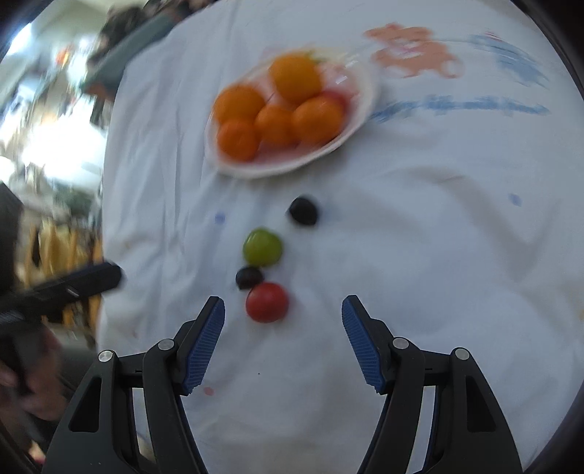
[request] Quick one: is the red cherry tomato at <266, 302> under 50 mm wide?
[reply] yes
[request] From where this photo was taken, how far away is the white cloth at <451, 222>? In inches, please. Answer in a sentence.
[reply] The camera is separated from the white cloth at <451, 222> by 4.9 in.
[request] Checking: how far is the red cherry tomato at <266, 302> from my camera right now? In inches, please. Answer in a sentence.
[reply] Measured from the camera, the red cherry tomato at <266, 302> is 6.4 in away.
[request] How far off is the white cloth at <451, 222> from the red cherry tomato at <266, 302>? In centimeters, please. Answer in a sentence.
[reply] The red cherry tomato at <266, 302> and the white cloth at <451, 222> are 14.6 cm apart.
